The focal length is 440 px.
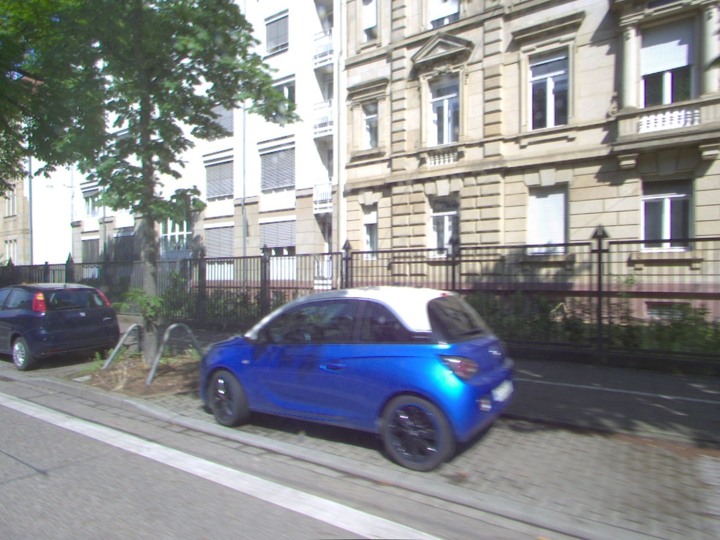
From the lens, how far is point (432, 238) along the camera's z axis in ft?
50.3

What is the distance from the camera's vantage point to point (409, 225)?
15510 mm

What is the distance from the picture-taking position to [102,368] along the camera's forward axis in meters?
7.21

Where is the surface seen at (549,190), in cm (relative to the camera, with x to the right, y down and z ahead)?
(574, -231, 1334)

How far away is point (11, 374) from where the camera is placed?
7.57m

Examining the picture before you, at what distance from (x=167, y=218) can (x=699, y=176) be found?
12507 mm

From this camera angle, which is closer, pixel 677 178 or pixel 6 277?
pixel 677 178

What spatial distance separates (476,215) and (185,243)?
15.9m

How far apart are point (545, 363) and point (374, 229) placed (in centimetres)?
1074

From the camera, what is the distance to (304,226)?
1833cm

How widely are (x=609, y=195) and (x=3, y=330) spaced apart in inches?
571

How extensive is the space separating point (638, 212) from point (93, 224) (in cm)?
2929

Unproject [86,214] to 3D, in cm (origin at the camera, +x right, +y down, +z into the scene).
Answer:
(-1747, -340, 2855)

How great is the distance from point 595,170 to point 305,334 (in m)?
11.1

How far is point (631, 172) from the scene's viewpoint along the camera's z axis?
39.3 feet

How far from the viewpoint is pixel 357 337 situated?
4.11 metres

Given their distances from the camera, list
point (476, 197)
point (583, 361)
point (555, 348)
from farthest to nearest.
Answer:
1. point (476, 197)
2. point (555, 348)
3. point (583, 361)

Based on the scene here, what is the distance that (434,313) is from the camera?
3937mm

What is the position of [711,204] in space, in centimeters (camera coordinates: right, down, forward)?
(885, -160, 1100)

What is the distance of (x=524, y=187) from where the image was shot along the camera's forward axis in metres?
13.5

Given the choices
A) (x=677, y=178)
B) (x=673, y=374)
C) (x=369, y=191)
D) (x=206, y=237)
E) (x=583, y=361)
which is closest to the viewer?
(x=673, y=374)

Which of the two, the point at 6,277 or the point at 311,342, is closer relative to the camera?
the point at 311,342
